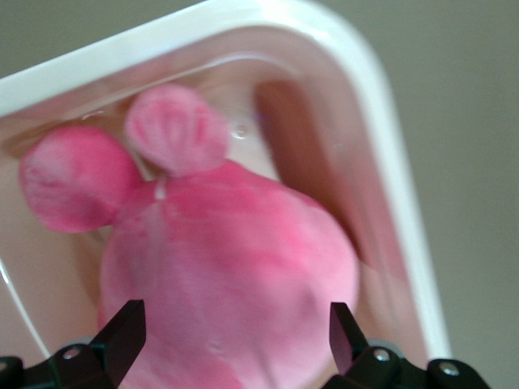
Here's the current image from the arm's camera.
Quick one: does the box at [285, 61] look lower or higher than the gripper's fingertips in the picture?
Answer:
Higher.
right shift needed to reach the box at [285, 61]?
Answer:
Yes.
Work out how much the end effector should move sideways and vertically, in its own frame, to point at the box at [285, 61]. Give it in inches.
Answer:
1.1 right; 5.6 up
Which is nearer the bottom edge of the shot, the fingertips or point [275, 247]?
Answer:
The fingertips.
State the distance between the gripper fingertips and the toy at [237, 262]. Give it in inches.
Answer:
1.0
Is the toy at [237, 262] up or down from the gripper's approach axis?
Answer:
up
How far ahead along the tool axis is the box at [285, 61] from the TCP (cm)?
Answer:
5.5
